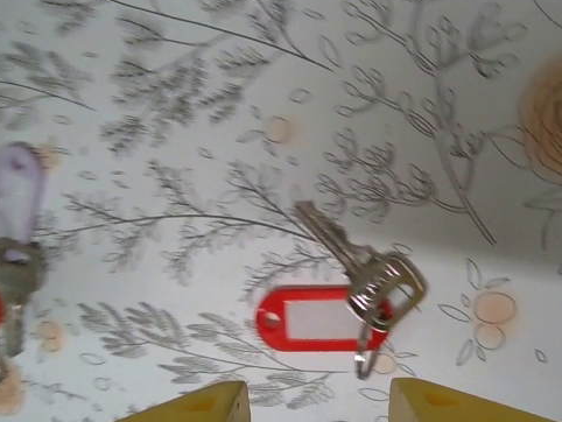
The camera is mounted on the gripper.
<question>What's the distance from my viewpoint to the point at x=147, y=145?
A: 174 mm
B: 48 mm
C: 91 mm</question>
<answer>A: 174 mm</answer>
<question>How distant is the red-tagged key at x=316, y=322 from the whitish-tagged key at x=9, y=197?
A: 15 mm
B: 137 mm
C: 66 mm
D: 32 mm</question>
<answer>B: 137 mm</answer>
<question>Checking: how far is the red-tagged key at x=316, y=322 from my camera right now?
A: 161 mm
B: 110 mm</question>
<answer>A: 161 mm</answer>
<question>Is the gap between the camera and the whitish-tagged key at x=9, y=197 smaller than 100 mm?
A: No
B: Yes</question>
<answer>A: No</answer>
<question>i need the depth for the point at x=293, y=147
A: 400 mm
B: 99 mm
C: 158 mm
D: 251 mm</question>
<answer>C: 158 mm</answer>
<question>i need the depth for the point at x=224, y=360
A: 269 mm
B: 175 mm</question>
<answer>B: 175 mm</answer>
